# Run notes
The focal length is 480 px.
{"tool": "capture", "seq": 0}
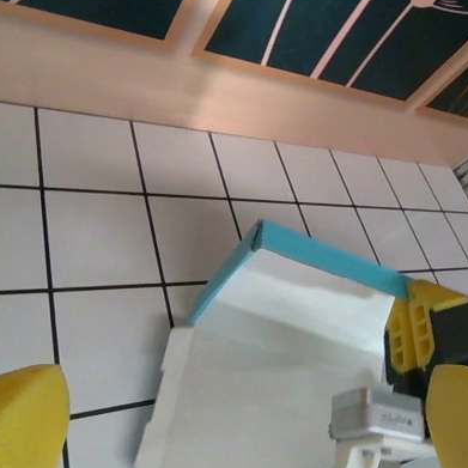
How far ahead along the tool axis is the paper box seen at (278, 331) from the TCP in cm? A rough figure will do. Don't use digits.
Twenty-nine centimetres

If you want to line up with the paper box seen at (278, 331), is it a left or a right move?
Right

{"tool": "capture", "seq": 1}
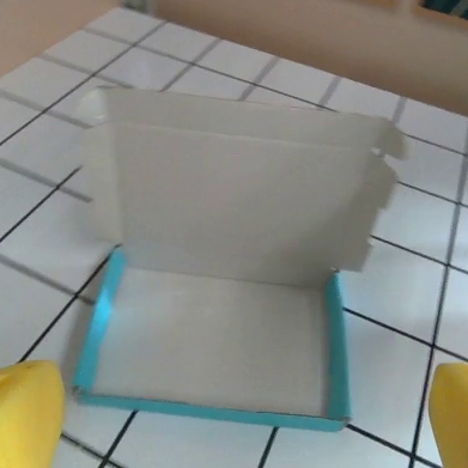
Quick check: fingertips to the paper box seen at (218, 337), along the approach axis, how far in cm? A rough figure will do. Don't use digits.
Twenty-four centimetres

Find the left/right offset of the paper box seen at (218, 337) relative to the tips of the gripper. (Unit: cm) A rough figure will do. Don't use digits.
Left: two centimetres

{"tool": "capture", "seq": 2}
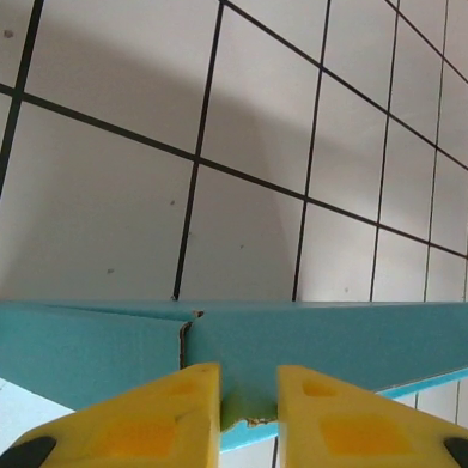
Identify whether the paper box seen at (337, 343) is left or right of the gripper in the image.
Right

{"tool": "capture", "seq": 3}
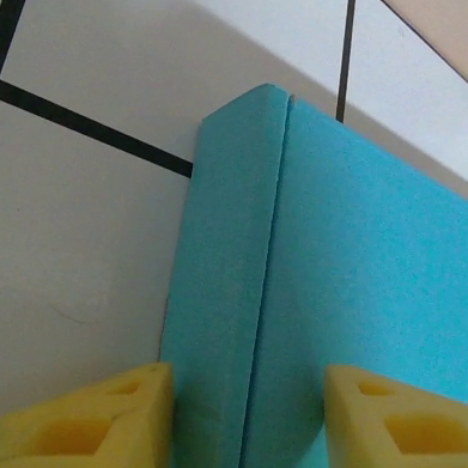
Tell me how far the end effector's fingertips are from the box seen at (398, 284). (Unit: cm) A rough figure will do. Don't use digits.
Five centimetres

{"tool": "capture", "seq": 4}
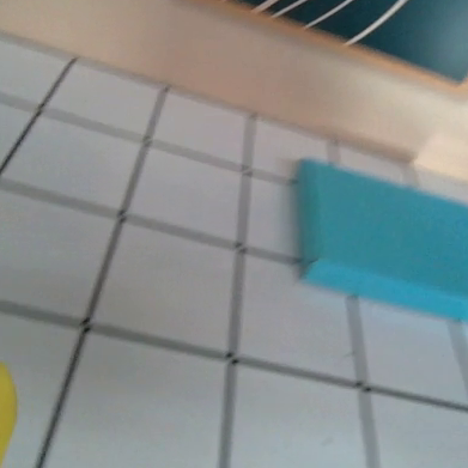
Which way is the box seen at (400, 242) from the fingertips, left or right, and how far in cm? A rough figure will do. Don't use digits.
Right: fourteen centimetres

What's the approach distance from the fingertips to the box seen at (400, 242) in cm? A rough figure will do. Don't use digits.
Thirty centimetres

